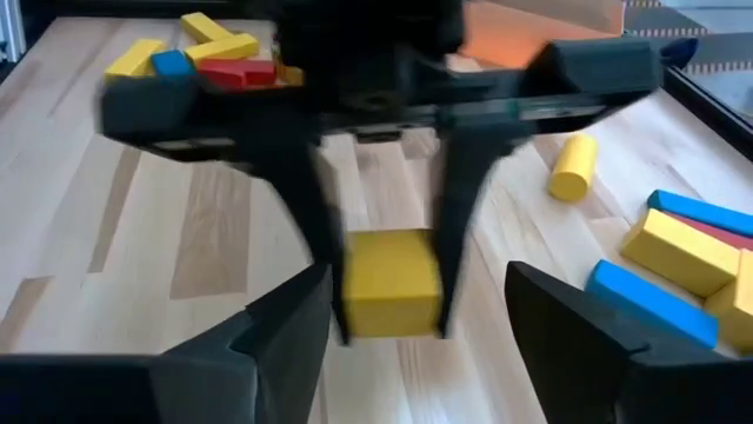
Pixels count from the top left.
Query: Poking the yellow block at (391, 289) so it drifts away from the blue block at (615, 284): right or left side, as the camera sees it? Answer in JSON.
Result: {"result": "right"}
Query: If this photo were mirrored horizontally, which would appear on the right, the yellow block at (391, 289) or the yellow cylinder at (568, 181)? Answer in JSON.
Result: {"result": "the yellow block"}
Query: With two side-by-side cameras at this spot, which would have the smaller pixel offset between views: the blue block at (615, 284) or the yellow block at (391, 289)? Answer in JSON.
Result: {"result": "the blue block"}
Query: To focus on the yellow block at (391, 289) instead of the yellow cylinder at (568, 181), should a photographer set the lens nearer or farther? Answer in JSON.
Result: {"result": "nearer"}
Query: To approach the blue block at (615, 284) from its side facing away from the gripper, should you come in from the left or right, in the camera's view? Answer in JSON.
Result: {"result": "right"}
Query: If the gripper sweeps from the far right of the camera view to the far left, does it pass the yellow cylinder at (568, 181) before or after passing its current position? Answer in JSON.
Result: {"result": "before"}
